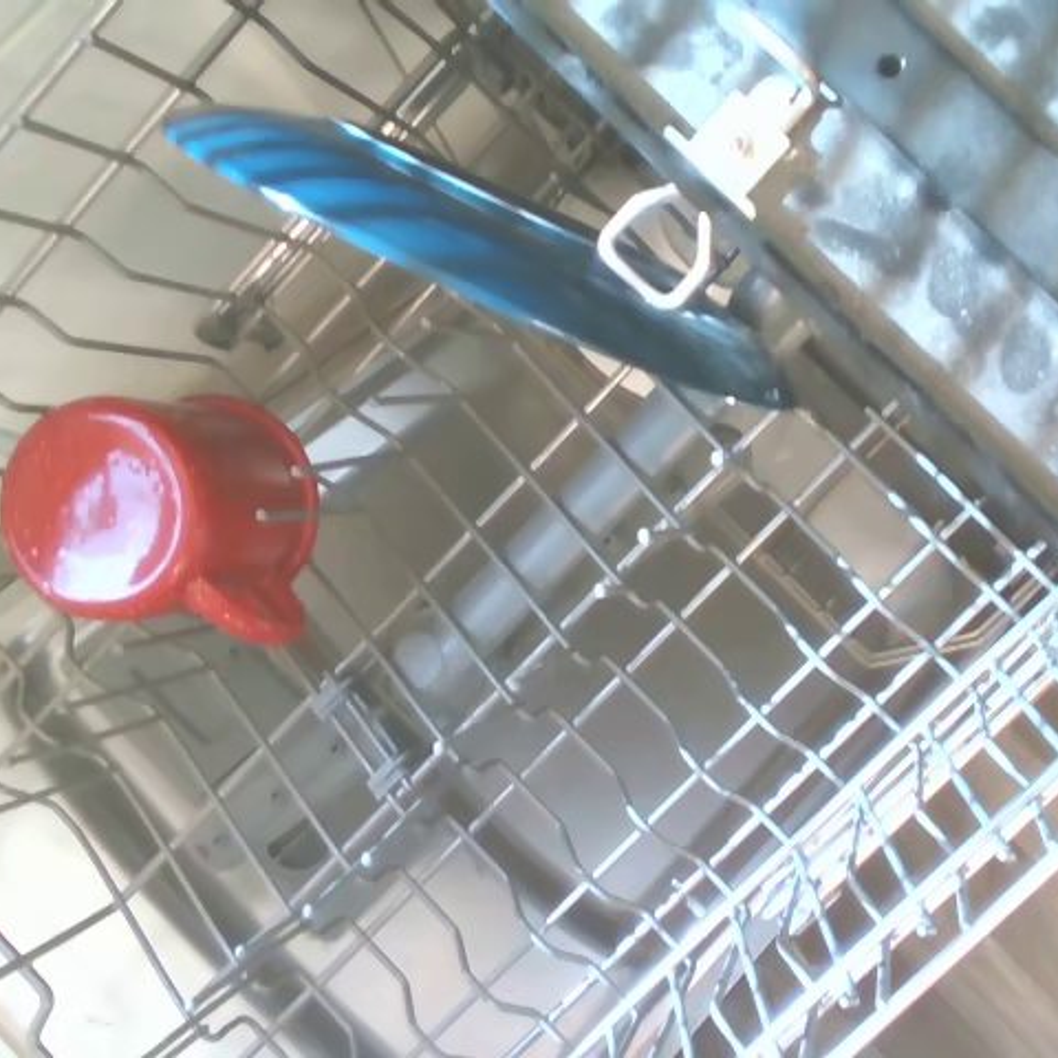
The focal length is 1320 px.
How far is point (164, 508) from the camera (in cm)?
47.3
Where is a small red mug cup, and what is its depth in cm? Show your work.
Pixel: (146, 508)
Edge pixels: (145, 619), (172, 404)
Size in pixels = sqrt((172 - 145)**2 + (619 - 404)**2) = 217 px
Physical size ~ 8.0 cm
Depth = focal length * physical size / size in pixels = 1320 * 8.0 / 217 = 48.7 cm
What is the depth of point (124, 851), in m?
0.609
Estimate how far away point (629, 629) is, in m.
0.581
